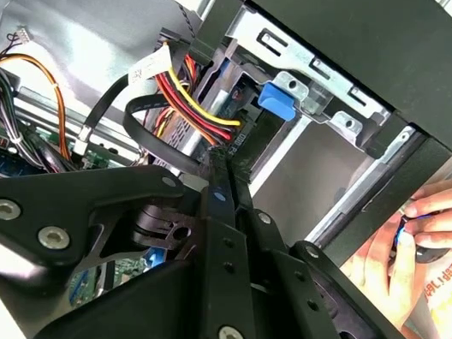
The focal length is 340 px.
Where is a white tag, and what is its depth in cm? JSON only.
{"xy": [155, 63], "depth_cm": 15.8}
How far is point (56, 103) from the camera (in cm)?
28.8
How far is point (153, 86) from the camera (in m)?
0.29
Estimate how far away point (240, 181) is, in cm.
14.3
